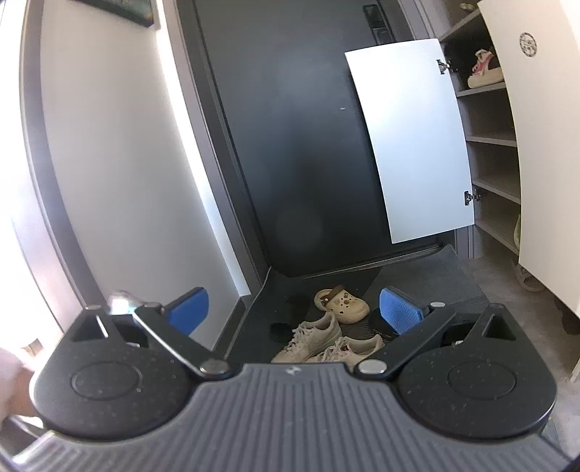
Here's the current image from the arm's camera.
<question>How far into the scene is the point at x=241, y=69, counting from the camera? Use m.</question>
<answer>It's 1.078 meters away.</answer>
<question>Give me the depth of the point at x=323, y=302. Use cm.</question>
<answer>About 100.2 centimeters from the camera.</answer>
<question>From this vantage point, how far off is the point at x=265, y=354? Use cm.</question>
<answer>That's 88.6 centimeters.</answer>
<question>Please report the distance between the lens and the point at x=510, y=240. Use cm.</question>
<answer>The point at x=510, y=240 sits about 71.7 centimeters away.</answer>
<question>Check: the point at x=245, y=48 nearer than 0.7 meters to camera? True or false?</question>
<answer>False.</answer>
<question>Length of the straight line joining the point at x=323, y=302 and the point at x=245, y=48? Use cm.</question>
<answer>Around 116.5 centimeters, point to point.</answer>
